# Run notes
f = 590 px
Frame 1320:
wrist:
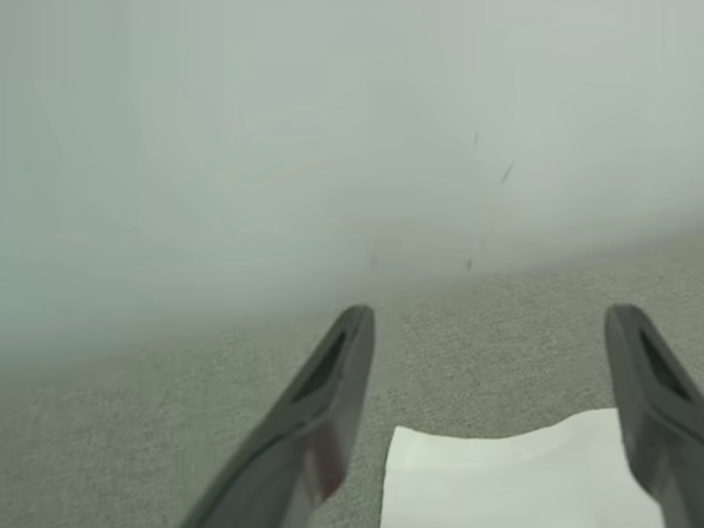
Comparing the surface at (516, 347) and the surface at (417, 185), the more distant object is the surface at (417, 185).
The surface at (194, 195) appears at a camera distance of 41.2 centimeters.
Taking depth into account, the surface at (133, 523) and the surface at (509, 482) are 13.6 centimeters apart.
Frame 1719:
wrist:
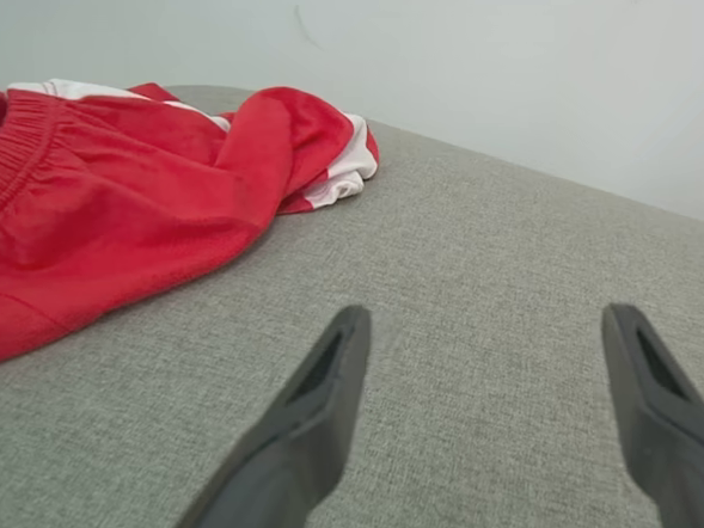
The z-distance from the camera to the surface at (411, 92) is 58.3 centimeters.
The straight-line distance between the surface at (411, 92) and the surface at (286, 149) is 32.8 centimeters.
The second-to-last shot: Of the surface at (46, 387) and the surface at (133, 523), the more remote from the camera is the surface at (46, 387).
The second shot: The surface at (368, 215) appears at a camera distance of 30.1 centimeters.
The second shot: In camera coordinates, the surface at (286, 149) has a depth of 29.0 centimeters.
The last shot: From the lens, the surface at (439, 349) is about 22.0 centimeters away.
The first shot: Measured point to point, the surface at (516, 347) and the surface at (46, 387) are 22.2 centimeters apart.
